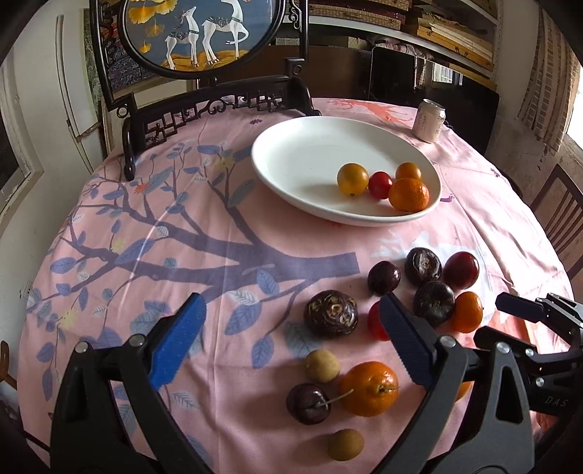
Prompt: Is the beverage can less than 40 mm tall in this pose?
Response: no

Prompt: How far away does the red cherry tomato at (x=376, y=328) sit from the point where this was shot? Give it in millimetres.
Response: roughly 145 mm

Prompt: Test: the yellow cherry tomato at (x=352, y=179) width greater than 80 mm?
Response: no

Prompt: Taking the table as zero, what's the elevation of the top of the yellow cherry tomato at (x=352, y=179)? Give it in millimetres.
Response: roughly 41 mm

